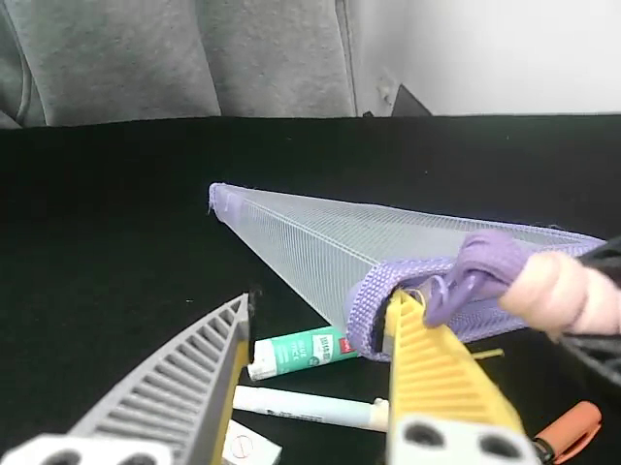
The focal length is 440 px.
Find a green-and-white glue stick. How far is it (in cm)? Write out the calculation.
Position in the image: (307, 349)
Edge pixels: (295, 334), (304, 368)
Apparent size = sqrt((304 - 295)^2 + (368 - 334)^2) = 35 px
Actual size: about 2.0 cm
Distance from the camera = focal length * actual size / apparent size = 440 * 2.0 / 35 = 25.1 cm
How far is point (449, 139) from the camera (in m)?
0.470
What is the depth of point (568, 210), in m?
0.388
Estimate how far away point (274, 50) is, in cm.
50.0
